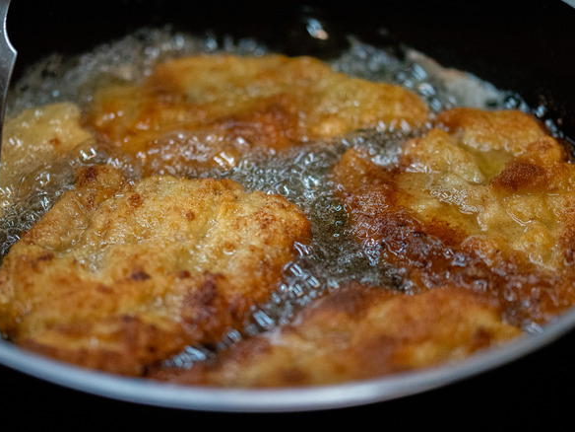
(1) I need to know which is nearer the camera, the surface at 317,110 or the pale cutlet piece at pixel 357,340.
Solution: The pale cutlet piece at pixel 357,340.
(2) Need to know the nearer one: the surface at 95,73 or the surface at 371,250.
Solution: The surface at 371,250.
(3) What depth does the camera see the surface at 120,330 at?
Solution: 32.8 cm.
